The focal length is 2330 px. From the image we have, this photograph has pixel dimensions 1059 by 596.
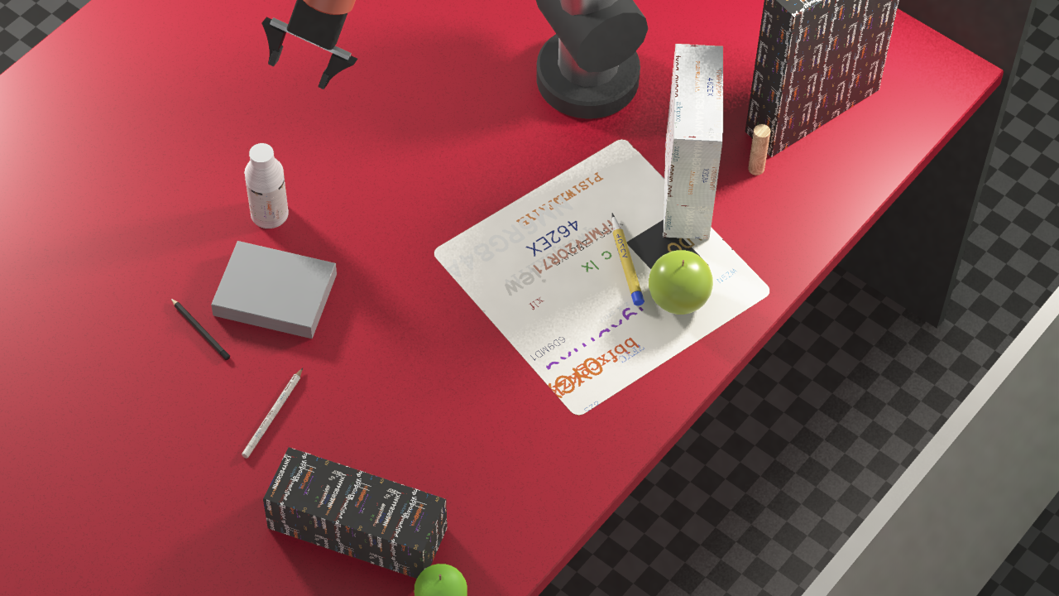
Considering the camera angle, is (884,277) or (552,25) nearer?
(552,25)

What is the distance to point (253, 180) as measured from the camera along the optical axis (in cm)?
291.9

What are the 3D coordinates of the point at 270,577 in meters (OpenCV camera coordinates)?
(-0.302, 0.325, 2.717)

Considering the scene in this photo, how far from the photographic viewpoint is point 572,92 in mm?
3081

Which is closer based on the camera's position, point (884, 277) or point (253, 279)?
point (253, 279)

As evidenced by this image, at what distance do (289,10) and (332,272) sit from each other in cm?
46.1

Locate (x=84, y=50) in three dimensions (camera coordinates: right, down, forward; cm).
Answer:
(-60.2, -33.5, 315.6)

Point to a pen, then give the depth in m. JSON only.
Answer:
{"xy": [271, 414], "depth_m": 2.830}

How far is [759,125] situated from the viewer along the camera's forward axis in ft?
9.832

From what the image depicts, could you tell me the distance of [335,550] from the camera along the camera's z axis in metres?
2.734

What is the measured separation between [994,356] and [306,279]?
124.6 centimetres

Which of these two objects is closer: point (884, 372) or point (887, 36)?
point (887, 36)

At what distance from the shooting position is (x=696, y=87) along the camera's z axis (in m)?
2.870

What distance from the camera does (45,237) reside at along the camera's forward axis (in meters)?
2.983

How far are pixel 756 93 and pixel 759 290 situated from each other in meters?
0.261

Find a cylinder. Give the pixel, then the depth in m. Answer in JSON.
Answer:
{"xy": [759, 149], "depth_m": 3.007}

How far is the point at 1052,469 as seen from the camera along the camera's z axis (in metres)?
3.331

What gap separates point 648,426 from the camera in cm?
283.7

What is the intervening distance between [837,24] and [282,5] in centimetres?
78.1
